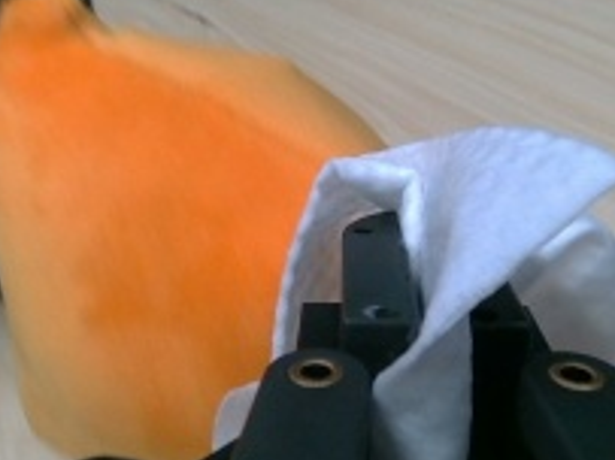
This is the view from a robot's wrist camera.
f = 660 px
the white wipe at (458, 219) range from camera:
88 millimeters.
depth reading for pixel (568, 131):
268 millimeters.
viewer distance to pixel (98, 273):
118 millimeters.
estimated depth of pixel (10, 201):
137 millimeters.
